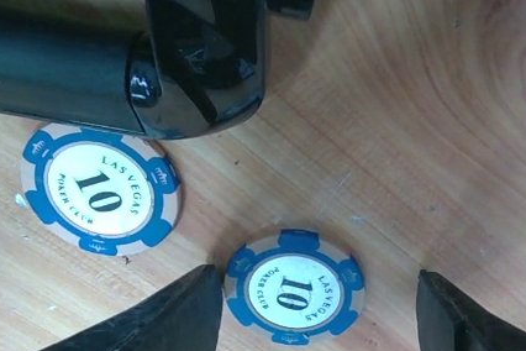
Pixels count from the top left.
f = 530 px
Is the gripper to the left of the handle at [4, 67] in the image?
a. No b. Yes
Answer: a
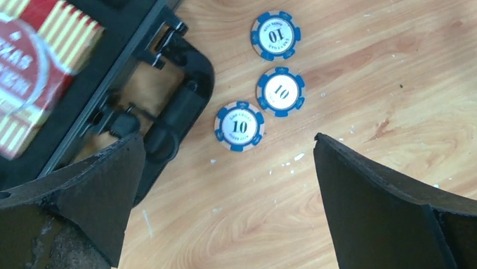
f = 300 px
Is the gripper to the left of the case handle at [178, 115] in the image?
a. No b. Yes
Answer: a
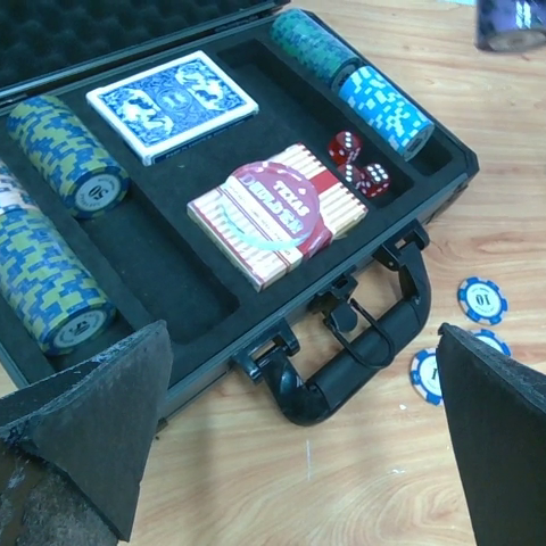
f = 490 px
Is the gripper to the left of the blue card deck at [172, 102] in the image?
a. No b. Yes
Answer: a
